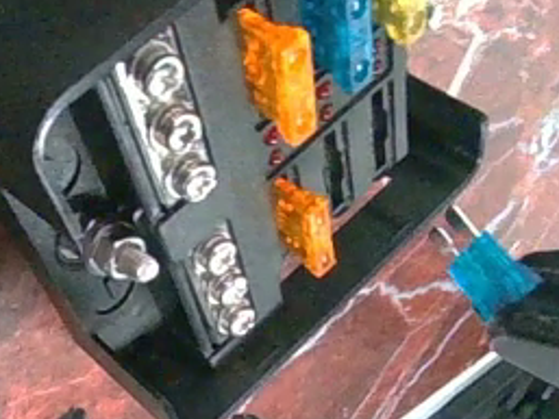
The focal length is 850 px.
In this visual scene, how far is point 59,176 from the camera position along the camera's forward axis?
0.388 feet

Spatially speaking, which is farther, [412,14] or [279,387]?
[279,387]

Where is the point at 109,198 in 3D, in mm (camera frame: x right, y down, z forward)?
(-26, -2, 131)

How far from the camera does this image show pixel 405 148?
0.568ft

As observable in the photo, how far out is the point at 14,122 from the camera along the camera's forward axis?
9.3 centimetres

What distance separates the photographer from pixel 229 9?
0.390 feet

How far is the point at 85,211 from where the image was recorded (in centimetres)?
12.9

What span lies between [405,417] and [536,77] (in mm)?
145

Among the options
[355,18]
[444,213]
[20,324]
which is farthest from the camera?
[444,213]

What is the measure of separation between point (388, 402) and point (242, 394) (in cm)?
17.1

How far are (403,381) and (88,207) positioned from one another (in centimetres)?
21.3

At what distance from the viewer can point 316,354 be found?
0.252m

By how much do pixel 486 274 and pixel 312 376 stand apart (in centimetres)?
12.3

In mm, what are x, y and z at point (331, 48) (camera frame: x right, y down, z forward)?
(7, -23, 132)

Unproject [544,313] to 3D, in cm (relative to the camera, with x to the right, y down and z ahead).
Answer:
(4.0, 1.6, 13.6)

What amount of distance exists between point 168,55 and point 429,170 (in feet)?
0.293

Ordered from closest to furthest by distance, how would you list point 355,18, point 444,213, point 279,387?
point 355,18 → point 444,213 → point 279,387

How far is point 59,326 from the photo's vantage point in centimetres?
16.0

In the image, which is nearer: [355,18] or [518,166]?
[355,18]

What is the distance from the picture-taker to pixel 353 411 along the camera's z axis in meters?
0.297

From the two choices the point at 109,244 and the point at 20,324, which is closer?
the point at 109,244

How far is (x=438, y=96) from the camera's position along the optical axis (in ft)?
0.593

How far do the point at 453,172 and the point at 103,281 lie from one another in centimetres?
8.0
